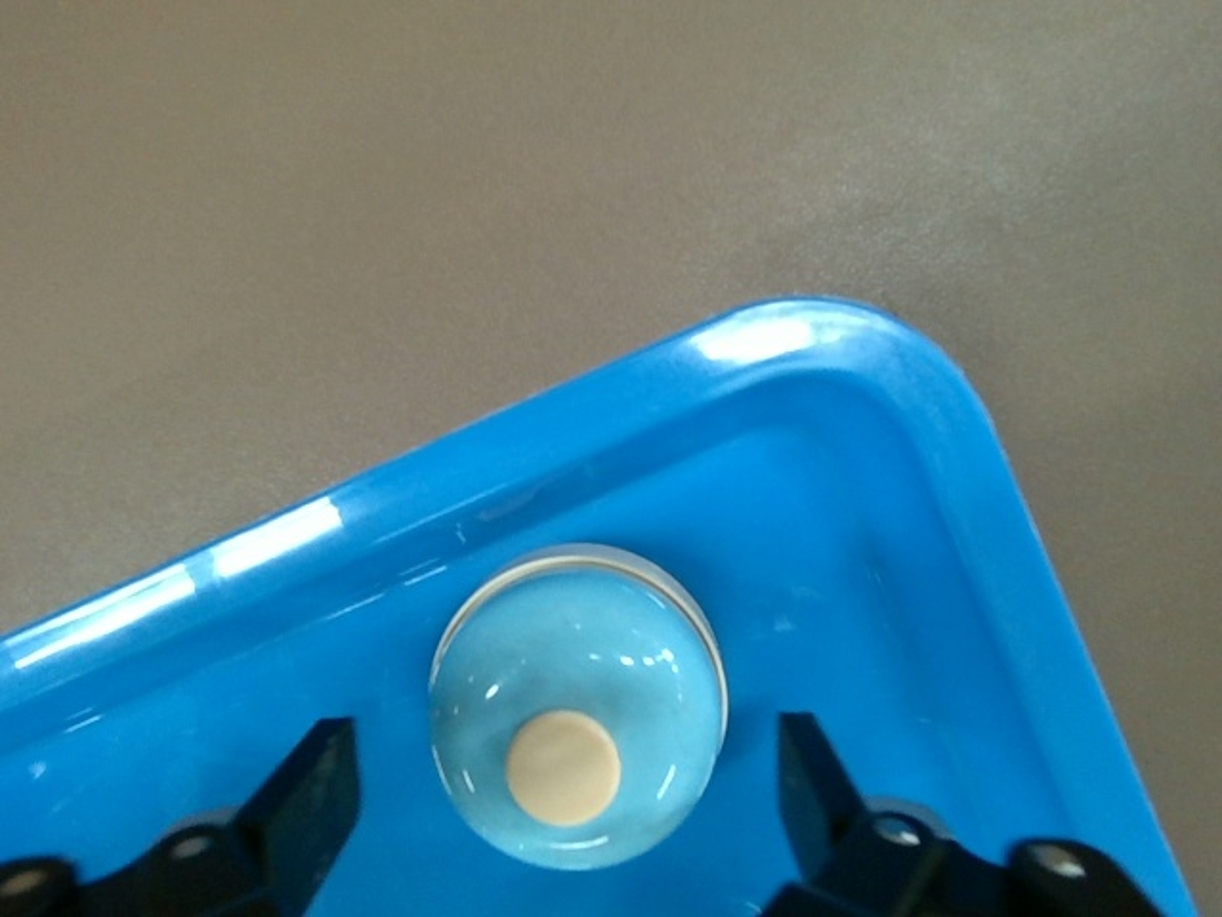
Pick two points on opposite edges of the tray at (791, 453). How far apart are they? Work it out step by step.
Physical size ≈ 18.6 cm
Opposite edges: (69, 607), (1066, 607)
Size in the image = 1066 − 69 = 997 px
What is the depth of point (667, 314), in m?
0.17
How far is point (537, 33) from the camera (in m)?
0.17
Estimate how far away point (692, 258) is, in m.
0.17
